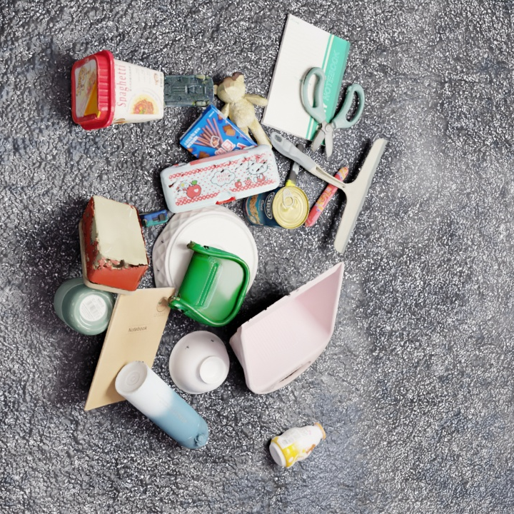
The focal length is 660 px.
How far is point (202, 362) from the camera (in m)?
1.147
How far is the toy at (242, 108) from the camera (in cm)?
117.5
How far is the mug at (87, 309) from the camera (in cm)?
106.5
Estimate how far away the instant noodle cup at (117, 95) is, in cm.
105.4
